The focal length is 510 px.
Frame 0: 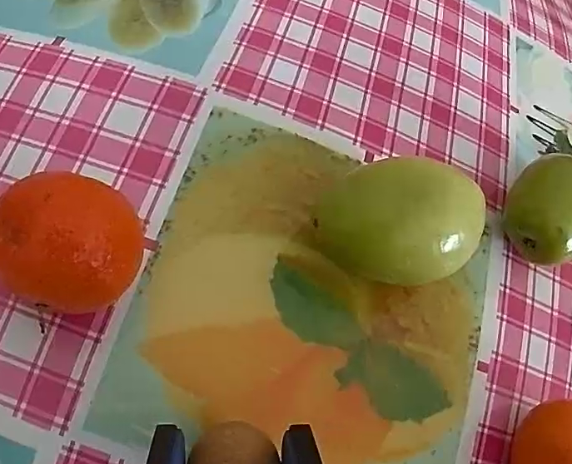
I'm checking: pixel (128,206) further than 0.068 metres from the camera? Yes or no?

yes

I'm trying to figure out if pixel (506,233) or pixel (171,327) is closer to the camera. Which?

The closer one is pixel (171,327).

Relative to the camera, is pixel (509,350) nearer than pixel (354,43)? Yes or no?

yes

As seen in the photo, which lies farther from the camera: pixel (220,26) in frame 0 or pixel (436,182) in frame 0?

That's pixel (220,26) in frame 0.

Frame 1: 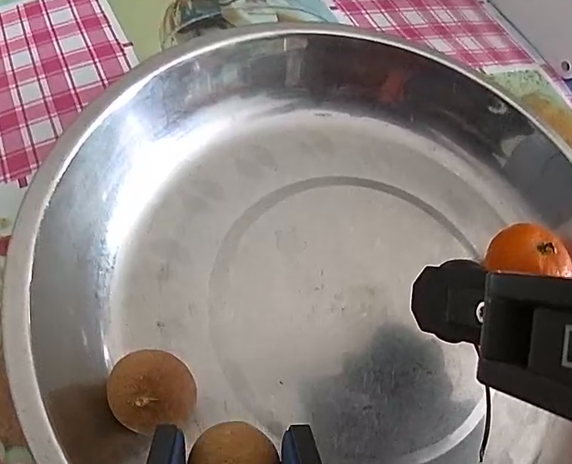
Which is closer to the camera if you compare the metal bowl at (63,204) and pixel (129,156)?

Pretty sure it's the metal bowl at (63,204).

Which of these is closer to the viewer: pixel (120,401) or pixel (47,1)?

Pixel (120,401), I think.

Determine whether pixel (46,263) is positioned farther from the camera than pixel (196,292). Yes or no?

no

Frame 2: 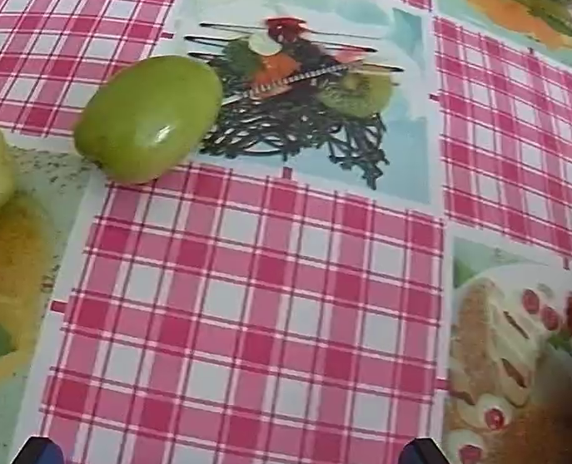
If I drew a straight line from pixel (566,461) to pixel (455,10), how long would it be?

Just about 0.227 metres.

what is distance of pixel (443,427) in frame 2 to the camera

Close to 0.156 metres.

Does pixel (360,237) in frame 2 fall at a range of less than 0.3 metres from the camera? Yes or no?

yes

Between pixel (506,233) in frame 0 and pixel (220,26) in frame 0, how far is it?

0.138 metres or so.

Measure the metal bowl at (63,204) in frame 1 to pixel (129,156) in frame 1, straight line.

approx 0.035 metres

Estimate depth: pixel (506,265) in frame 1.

0.178 metres, roughly.

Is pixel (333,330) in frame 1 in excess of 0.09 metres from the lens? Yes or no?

yes

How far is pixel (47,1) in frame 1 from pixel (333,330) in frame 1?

0.229 metres

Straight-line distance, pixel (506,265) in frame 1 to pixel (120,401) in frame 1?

Straight line: 0.141 metres.

